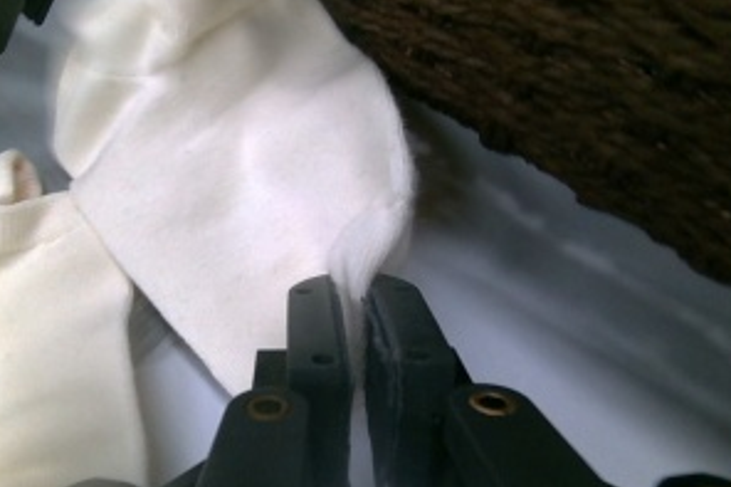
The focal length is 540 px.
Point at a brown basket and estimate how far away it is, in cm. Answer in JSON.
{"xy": [650, 92], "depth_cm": 9.6}
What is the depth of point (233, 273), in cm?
11.0
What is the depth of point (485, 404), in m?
0.066
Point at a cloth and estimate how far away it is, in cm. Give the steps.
Position in the image: (228, 139)
Endpoints: (109, 249), (371, 67)
Span in the image = √((371 − 109)² + (249 − 67)²) = 319 px
Real span ≈ 7.2 cm
Depth = focal length × real span ÷ span in the image = 540 × 7.2 ÷ 319 = 12.2 cm
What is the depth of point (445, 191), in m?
0.137
